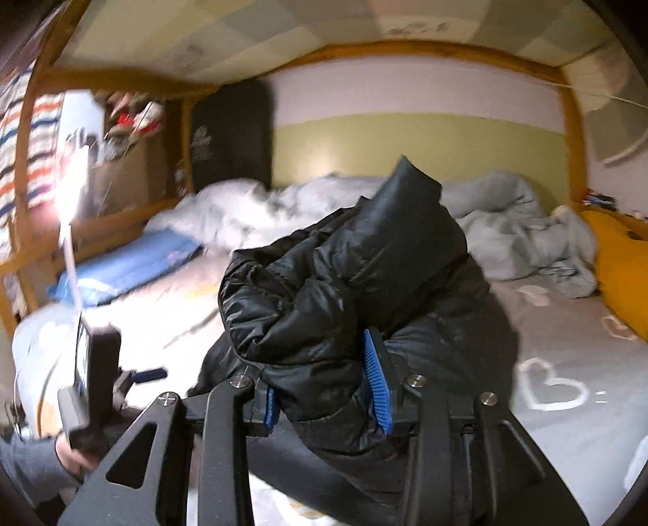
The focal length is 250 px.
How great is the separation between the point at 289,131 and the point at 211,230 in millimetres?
580

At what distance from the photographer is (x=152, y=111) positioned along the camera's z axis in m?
1.005

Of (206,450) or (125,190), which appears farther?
(125,190)

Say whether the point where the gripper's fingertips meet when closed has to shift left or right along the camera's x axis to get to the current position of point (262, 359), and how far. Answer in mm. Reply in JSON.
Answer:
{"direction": "left", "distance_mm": 26}

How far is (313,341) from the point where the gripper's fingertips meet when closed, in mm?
30

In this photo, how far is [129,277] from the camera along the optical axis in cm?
61.5

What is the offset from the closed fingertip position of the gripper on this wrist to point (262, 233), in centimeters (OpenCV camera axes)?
(-19.6, -16.1, 67.1)

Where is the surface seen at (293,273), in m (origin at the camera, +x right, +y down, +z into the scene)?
(-0.014, 0.001, 0.124)

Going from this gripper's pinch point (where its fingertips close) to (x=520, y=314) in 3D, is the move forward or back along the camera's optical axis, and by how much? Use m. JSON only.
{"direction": "forward", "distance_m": 0.273}

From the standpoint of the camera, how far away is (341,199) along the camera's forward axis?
0.730m

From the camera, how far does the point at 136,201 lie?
0.985m

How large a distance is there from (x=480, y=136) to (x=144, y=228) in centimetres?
150.3

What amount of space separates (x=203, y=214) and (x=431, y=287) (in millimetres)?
962

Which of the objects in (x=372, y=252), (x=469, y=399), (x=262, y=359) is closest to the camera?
(x=469, y=399)

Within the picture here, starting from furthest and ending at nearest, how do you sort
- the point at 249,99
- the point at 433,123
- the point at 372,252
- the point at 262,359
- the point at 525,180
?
the point at 249,99
the point at 433,123
the point at 525,180
the point at 372,252
the point at 262,359

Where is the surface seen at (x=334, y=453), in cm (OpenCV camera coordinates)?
(0.6, 8.3, 9.2)

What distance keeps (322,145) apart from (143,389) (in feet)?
3.512

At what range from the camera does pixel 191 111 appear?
3.464 feet

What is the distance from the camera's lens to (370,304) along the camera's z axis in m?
0.126

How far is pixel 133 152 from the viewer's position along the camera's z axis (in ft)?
3.089

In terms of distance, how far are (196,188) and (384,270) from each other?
140.5 cm

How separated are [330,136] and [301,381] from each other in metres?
1.092

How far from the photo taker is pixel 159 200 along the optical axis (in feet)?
3.612

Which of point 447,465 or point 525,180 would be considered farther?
point 525,180

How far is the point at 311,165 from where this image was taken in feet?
3.449

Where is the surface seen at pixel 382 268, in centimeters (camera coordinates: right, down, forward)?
(3.1, -0.2, 12.5)

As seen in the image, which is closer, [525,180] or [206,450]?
[206,450]
